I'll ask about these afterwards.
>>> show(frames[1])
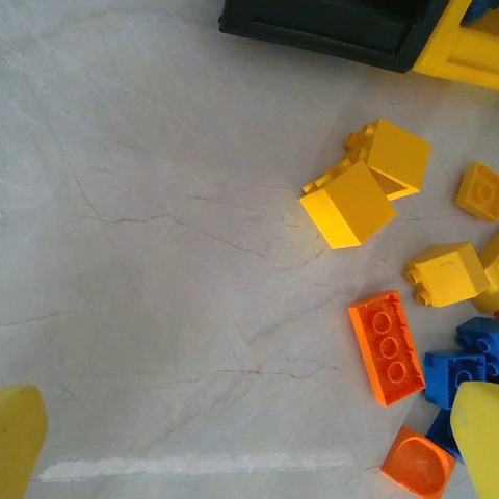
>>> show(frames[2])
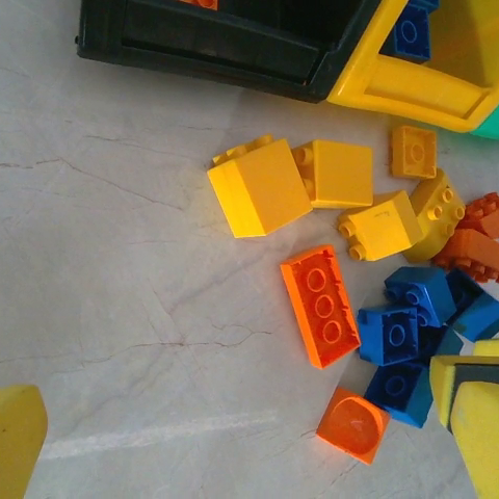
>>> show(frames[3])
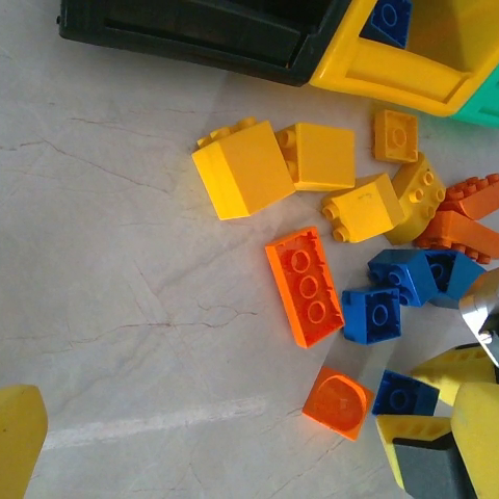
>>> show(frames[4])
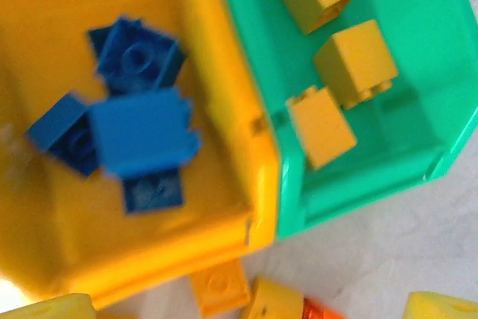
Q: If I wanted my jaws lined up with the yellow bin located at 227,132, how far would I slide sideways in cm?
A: left 1.0 centimeters
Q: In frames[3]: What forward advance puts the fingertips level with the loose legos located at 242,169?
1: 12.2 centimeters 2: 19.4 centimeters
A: 1
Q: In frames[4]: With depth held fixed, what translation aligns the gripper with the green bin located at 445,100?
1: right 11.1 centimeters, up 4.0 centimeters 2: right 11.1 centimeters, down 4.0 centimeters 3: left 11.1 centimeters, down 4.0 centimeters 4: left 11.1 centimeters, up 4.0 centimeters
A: 1
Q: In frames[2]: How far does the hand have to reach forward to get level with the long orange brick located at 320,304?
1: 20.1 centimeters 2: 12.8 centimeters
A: 2
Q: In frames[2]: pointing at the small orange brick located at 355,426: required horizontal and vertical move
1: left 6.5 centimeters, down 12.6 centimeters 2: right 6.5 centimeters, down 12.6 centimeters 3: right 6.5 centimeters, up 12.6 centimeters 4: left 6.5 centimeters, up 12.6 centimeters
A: 2
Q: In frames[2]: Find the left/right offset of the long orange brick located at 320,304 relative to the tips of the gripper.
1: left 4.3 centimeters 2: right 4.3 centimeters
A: 2
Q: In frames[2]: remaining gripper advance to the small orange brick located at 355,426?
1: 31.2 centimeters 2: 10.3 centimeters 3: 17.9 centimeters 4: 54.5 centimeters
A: 2
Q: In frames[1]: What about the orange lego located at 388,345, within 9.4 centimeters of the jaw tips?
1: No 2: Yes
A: 1
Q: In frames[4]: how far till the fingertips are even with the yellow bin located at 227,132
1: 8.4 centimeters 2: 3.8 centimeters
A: 1
